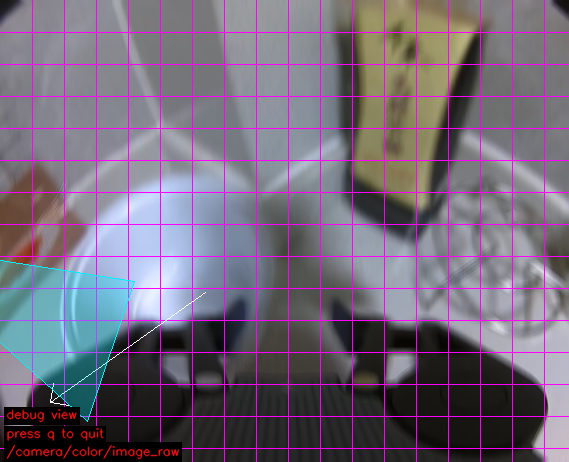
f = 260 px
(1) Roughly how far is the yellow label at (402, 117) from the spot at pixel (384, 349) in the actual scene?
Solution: 147 mm
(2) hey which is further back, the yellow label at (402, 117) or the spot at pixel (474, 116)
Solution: the spot at pixel (474, 116)
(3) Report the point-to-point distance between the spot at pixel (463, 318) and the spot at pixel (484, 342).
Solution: 28 mm
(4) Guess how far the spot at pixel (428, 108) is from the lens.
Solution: 131 mm
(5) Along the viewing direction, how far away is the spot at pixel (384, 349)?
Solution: 73 mm
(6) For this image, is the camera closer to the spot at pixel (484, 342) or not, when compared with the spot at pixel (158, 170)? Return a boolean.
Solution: true
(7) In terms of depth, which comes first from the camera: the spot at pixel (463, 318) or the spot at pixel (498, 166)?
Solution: the spot at pixel (463, 318)
